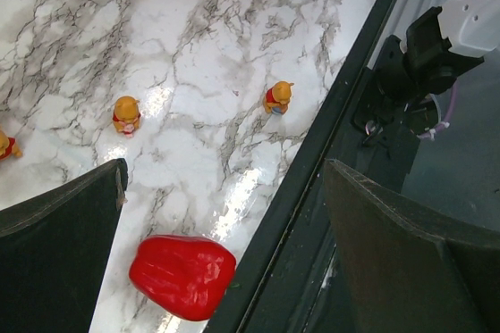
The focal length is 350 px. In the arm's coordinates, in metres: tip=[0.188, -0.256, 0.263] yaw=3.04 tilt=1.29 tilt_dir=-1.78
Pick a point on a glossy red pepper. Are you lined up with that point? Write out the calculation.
Glossy red pepper: at (182, 275)
Going straight down, the gripper lands at: (154, 227)
Gap right in the image ≈ 0.021 m
Gap up in the image ≈ -0.045 m
Image right, in the arm's axes = (cos(yaw), sin(yaw)) = (cos(3.04), sin(3.04)) = (-0.995, 0.101)
Image up, in the arm's axes = (-sin(yaw), cos(yaw)) = (-0.101, -0.995)
Move = gap right × image right + gap up × image up = 0.021 × (-0.995, 0.101) + (-0.045) × (-0.101, -0.995) = (-0.016, 0.047) m
New position = tip + move = (0.188, -0.256) + (-0.016, 0.047) = (0.172, -0.209) m
Distance to move = √((-0.016)² + 0.047²) = 0.050 m
Lined up (within 0.02 m)? 0.050 ≥ 0.02, so no
